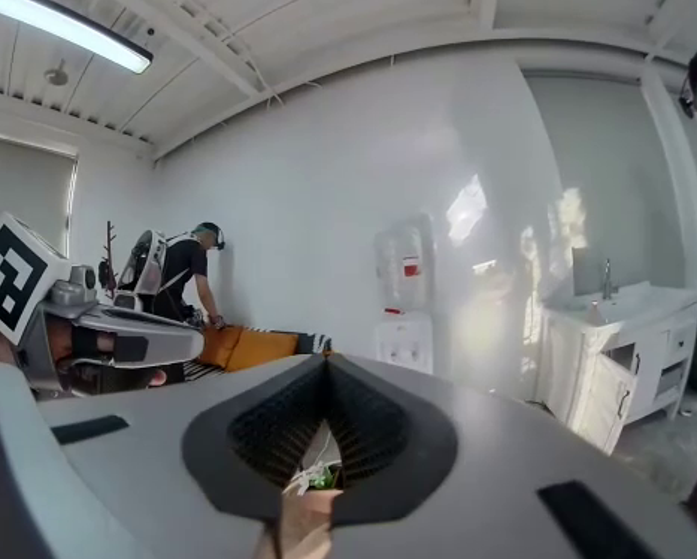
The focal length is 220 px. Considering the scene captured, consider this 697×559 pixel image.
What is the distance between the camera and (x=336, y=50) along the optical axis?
4.043 feet

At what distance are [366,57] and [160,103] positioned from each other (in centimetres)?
206.4

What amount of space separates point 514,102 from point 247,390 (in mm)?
2001

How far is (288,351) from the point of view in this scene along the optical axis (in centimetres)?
154.0

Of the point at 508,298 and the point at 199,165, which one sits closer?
the point at 508,298

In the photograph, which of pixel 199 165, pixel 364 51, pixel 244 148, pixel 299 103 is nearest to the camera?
pixel 364 51

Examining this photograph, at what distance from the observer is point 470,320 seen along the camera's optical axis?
1.339 meters

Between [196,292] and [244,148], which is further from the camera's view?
[196,292]

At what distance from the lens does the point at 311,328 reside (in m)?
1.664

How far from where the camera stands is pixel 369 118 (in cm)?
139.3

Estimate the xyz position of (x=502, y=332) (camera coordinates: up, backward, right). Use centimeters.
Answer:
(-35.5, -128.7, 96.1)

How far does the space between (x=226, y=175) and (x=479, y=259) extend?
7.332 feet

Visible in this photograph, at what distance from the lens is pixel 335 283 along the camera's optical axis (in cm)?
158.0

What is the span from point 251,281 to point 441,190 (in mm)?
1605

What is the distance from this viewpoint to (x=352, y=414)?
0.084m

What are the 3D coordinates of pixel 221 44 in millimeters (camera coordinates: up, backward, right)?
(1707, -958, -928)

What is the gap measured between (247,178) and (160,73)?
127.4 centimetres

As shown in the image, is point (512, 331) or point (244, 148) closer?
point (512, 331)

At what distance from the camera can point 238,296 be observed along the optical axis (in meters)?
1.859

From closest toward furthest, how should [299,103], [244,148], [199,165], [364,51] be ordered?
[364,51] → [299,103] → [244,148] → [199,165]

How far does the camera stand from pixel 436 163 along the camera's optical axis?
1304 mm

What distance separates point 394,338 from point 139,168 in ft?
11.215

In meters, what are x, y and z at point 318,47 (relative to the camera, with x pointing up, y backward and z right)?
(1.808, -1.200, -0.207)
